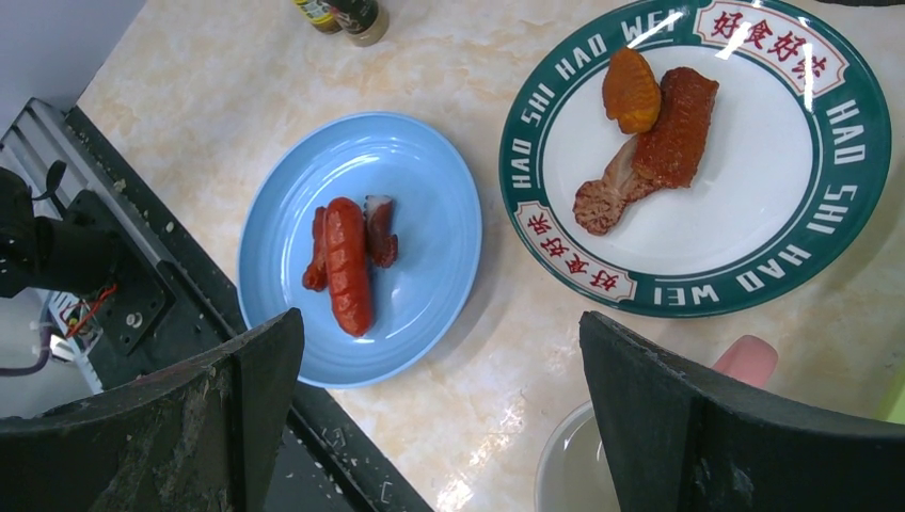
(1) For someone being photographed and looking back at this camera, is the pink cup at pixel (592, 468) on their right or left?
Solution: left
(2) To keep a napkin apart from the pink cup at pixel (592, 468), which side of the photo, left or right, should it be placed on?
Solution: left
